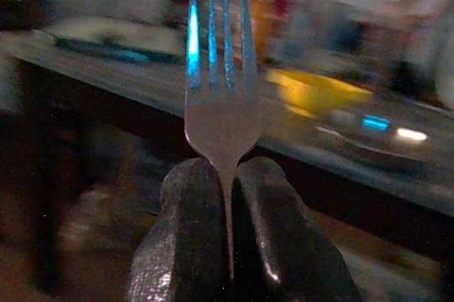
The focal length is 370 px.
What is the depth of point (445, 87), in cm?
74.0
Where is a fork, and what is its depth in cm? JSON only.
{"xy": [221, 115], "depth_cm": 11.2}
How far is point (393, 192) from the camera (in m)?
0.431
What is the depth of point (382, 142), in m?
0.519
